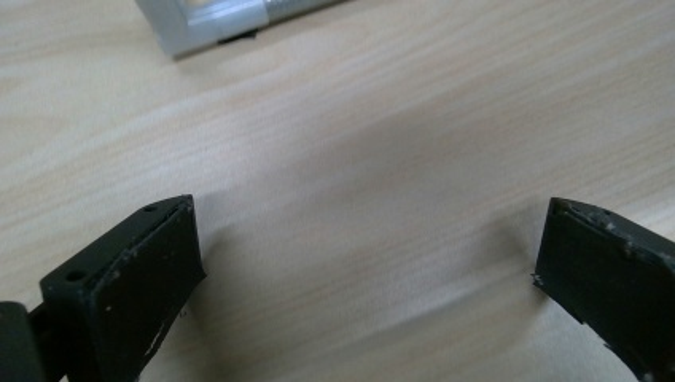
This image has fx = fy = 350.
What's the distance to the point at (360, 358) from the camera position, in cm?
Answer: I'd estimate 9.1 cm.
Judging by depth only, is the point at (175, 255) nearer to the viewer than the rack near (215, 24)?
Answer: Yep
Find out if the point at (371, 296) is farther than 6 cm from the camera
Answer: Yep
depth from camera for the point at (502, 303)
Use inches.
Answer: 3.7 in from the camera.
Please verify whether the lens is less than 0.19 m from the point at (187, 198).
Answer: Yep
